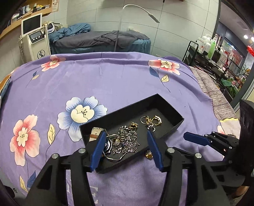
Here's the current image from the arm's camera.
Measured from the camera, the bedspread located at (x=111, y=79) is 33.2 cm away.
The distance from the camera to pixel (x=74, y=76) comes out to 33.4 cm.
The distance from the camera to pixel (x=197, y=42) is 60.4 cm.
From the lens, pixel (x=181, y=135) is about 19.7 cm away.
Straight-line distance, pixel (x=119, y=28) to pixel (x=104, y=106): 156.7 cm.
